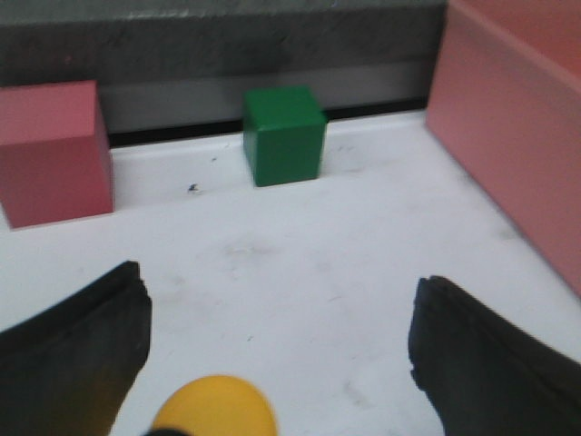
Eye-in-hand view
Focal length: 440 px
(1) Verify: the surface at (133, 190) has smaller depth from the camera than the surface at (535, 25).
Solution: yep
(2) Distance, the surface at (377, 168) to the surface at (99, 346)? A rough figure will do. Use a full sentence.
Solution: The estimated distance from the surface at (99, 346) to the surface at (377, 168) is 29cm.
(3) how far apart the surface at (282, 72) and the surface at (535, 25)
A rough figure will do. Use a full sentence.
Solution: The Euclidean distance from the surface at (282, 72) to the surface at (535, 25) measures 21cm.
(4) How far apart are the surface at (302, 358) and the surface at (133, 190) in real space, point to point? A rough figure will do. Use a full sentence.
Solution: The actual distance between the surface at (302, 358) and the surface at (133, 190) is close to 17cm.
(5) Which is further off, the surface at (346, 236) or the surface at (302, 358)? Use a full sentence.
Solution: Depth comparison of the surface at (346, 236) and the surface at (302, 358): the farther is the surface at (346, 236).
(6) Find out if the surface at (99, 346) is farther than 20cm from the camera
Solution: nope
